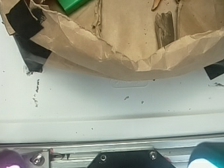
the camera and the spot at <157, 26> less than 40 centimetres apart? (Y/N)

Y

Need depth of the wood chip located at <165, 29> from the camera. I need it in centimetres.

about 27.8 centimetres

How much distance separates the camera from the spot at <13, 60> in centimetres?

about 28.5 centimetres

If I drew a straight line from the spot at <169, 14> to the white tray located at <131, 110>, how long would it be in centimetres?

about 13.3 centimetres

Tell me how far into the scene the white tray located at <131, 110> sits, measured from the camera. I need it in centimetres.

about 28.4 centimetres

Work out how far the wood chip located at <165, 29> is from the spot at <168, 16>. I need it in centimetres.

about 1.9 centimetres

